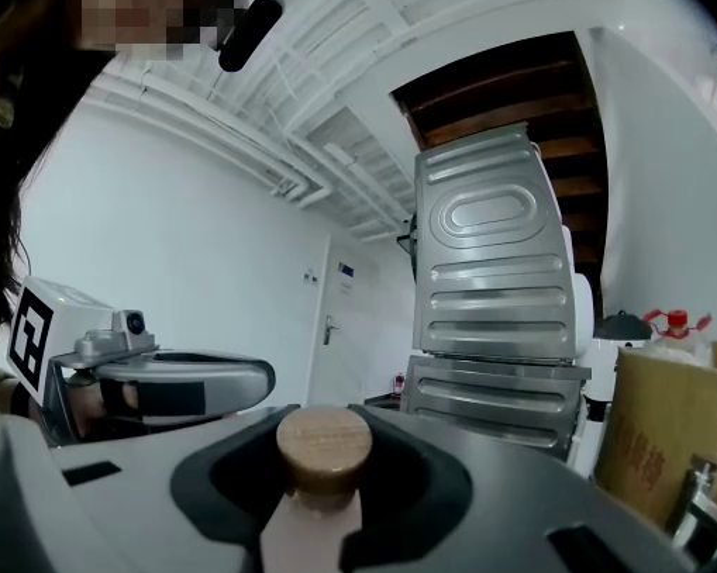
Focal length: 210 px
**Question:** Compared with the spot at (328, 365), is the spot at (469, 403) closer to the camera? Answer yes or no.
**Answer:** yes

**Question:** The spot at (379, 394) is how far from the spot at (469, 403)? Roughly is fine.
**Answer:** approx 279 cm

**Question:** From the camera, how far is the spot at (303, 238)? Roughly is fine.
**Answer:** 214 cm or so.

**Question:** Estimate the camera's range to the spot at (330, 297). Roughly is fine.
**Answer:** Approximately 237 cm.

